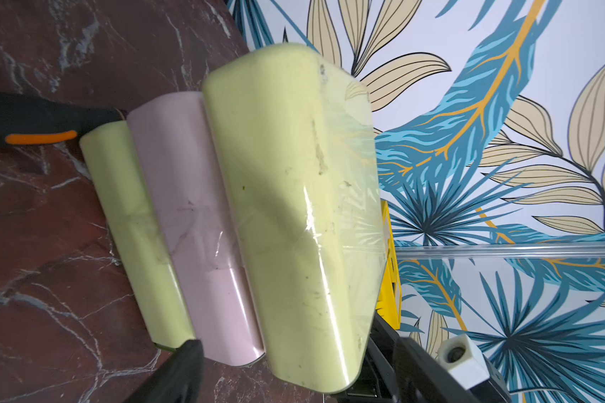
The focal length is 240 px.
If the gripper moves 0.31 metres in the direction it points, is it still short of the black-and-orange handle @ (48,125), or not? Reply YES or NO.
NO
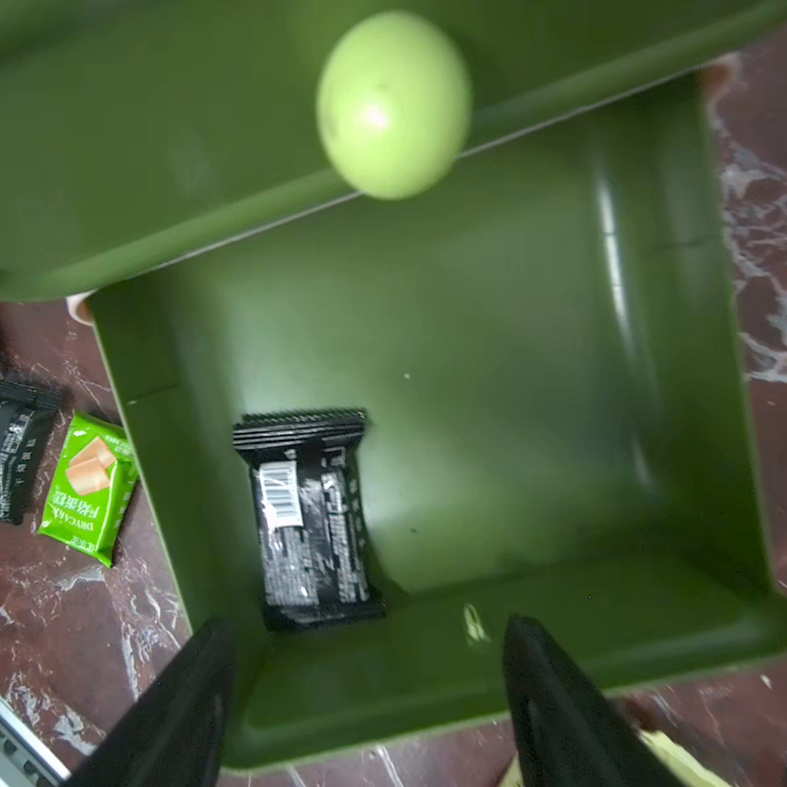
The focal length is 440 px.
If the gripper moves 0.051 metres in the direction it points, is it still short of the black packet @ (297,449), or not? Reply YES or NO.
YES
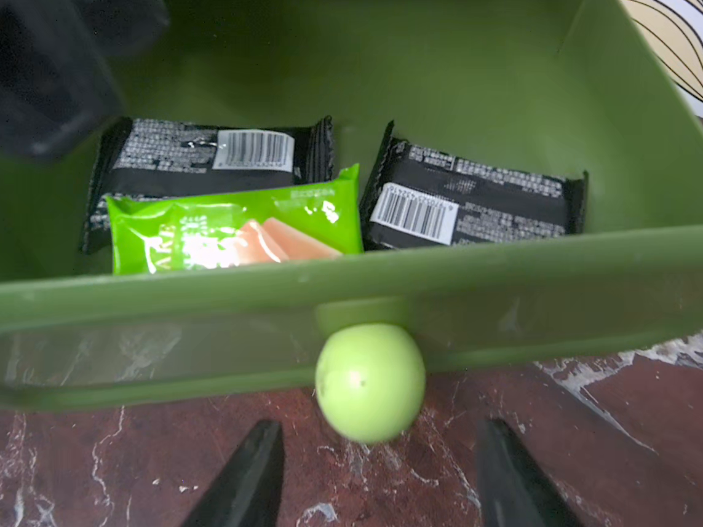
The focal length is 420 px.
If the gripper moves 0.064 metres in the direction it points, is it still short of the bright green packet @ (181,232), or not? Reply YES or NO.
NO
